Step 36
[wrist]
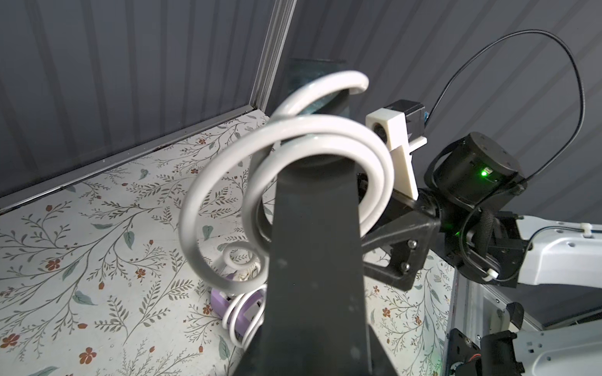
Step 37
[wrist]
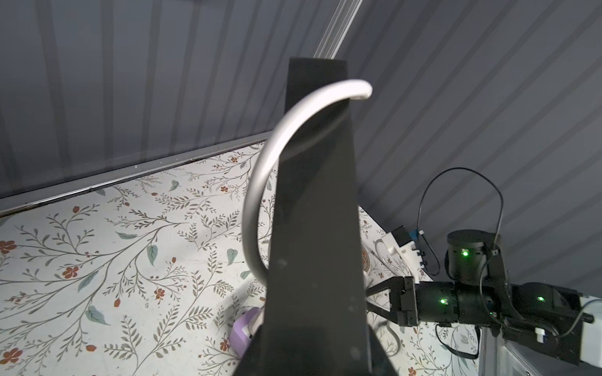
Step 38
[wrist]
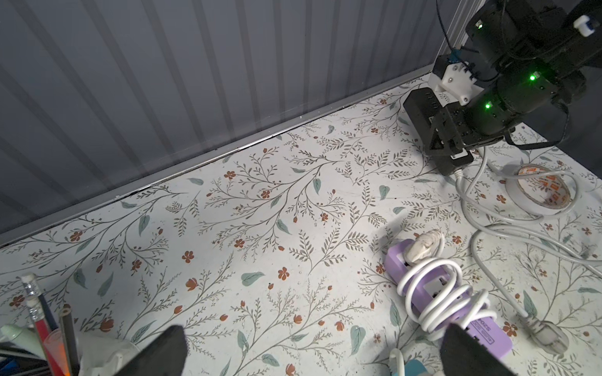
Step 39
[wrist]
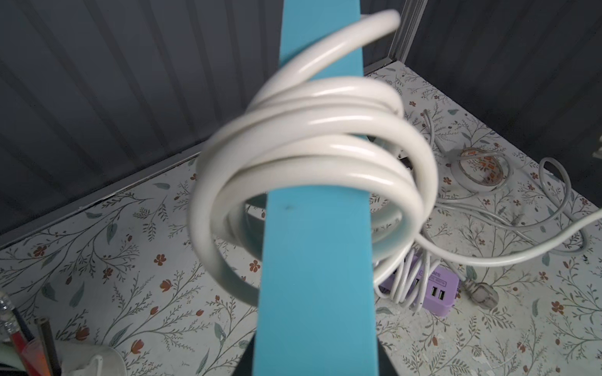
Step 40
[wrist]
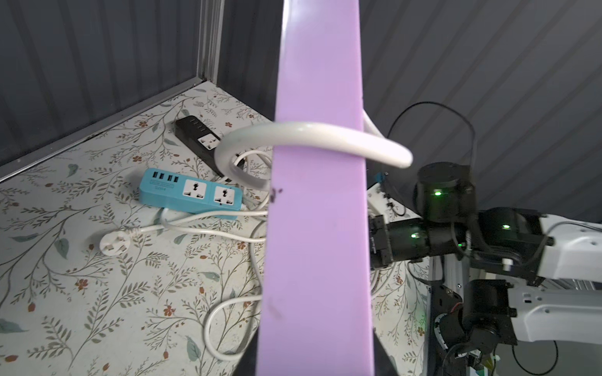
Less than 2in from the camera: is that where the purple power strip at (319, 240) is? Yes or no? No.
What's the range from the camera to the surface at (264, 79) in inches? 27.4
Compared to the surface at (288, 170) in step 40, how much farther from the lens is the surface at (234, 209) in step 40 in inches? 15.1
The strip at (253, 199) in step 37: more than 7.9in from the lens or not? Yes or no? No.
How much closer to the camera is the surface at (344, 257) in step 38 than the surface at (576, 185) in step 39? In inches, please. 5.8
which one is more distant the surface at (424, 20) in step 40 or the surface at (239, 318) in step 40 surface at (424, 20) in step 40
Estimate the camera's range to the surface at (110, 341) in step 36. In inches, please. 13.5
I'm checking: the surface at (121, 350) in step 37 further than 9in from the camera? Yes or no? Yes.
